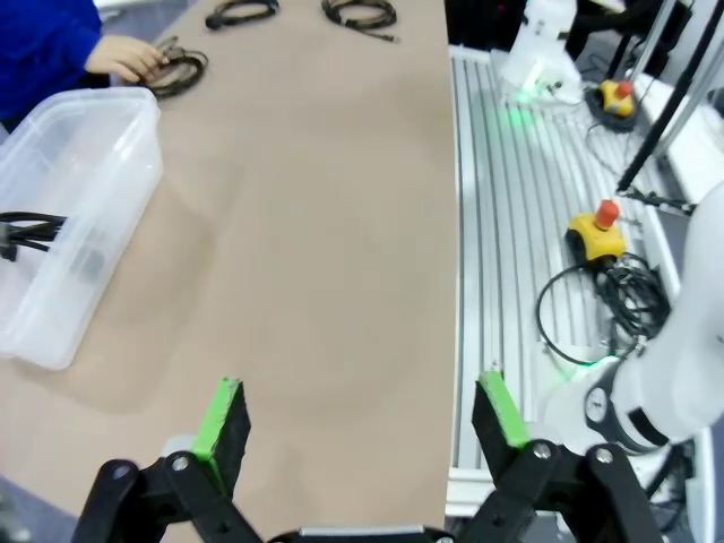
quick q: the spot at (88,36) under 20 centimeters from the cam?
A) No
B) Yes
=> A
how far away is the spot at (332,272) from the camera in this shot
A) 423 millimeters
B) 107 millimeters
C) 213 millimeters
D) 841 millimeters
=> A
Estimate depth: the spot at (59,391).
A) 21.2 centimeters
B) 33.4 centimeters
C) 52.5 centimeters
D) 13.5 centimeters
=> B
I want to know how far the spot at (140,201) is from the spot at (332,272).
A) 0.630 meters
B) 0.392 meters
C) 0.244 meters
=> C
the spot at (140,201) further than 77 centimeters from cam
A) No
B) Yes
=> A
